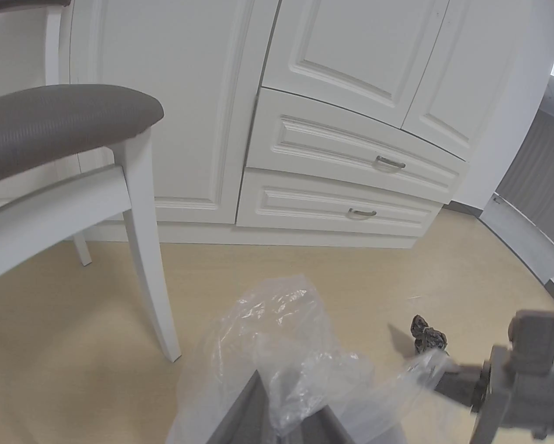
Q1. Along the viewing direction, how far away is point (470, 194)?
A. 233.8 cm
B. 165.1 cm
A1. B

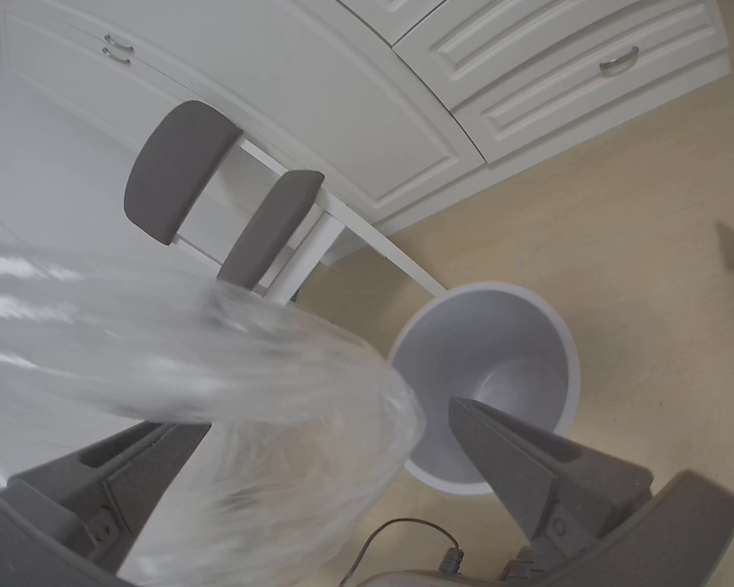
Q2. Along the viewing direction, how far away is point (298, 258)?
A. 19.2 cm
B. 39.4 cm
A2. B

